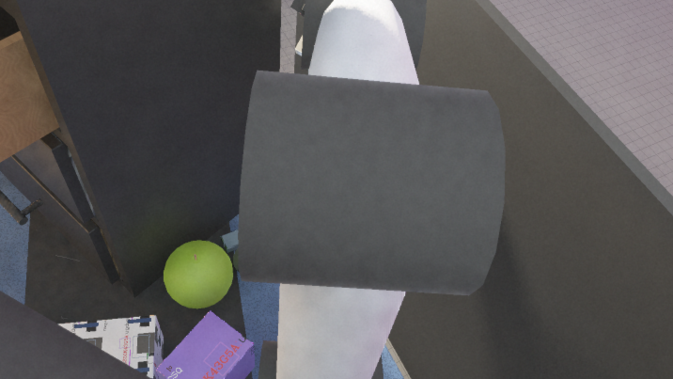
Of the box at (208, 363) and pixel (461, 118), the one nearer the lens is pixel (461, 118).
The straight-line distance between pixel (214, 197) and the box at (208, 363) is 8.2 inches.
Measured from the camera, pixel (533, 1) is 103.5 inches away.
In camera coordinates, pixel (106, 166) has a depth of 23.0 inches.
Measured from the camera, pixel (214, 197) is 30.8 inches away.
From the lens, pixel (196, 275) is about 28.6 inches away.
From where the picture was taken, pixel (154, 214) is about 27.5 inches away.
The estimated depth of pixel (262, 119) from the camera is 10.1 inches.
